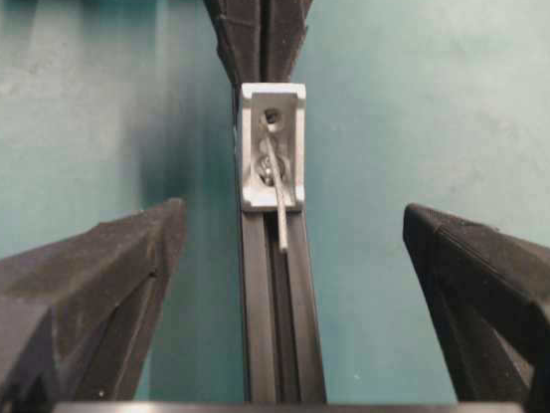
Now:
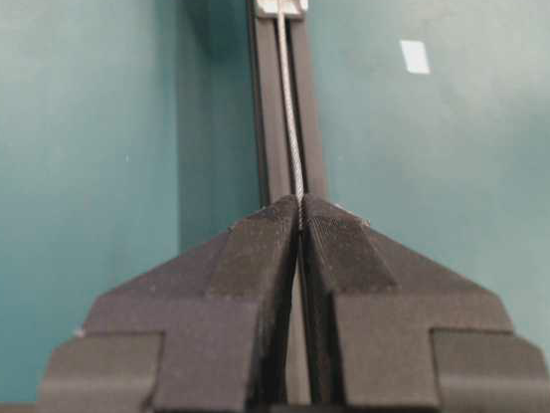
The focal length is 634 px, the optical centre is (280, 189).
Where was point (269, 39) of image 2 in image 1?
[257, 239]
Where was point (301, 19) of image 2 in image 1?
[297, 211]
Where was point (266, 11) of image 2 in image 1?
[253, 204]
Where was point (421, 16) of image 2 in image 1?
[446, 183]
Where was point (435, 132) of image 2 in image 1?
hidden
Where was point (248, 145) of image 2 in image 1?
[237, 362]
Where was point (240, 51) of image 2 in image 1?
[231, 237]
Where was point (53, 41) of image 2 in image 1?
[11, 235]
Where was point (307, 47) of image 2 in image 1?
[305, 247]
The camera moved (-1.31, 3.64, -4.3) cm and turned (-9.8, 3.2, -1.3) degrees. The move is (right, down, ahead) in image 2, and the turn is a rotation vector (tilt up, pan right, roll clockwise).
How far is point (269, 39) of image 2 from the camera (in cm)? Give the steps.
Same point in image 1: (257, 239)
Lens distortion: small
Corrected for the turn = (257, 239) rotated by (9.8, -3.2, 1.3) degrees = (221, 129)
Parallax in y = 129 − 39 = 90 px
Pixels from centre = 129 − 189 = -60 px
Depth = (focal length × move down − pixels from centre × move ahead) ÷ parallax = (634 × 3.64 − (-60) × (-4.3)) ÷ 90 = (2307.76 − 258) ÷ 90 = 2049.76 ÷ 90 = 22.8 cm
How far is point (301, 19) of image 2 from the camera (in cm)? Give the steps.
Same point in image 1: (297, 211)
Lens distortion: small
Corrected for the turn = (297, 211) rotated by (9.8, -3.2, 1.3) degrees = (262, 102)
Parallax in y = 102 − 19 = 83 px
Pixels from centre = 102 − 189 = -87 px
Depth = (focal length × move down − pixels from centre × move ahead) ÷ parallax = (634 × 3.64 − (-87) × (-4.3)) ÷ 83 = (2307.76 − 374.1) ÷ 83 = 1933.66 ÷ 83 = 23.3 cm
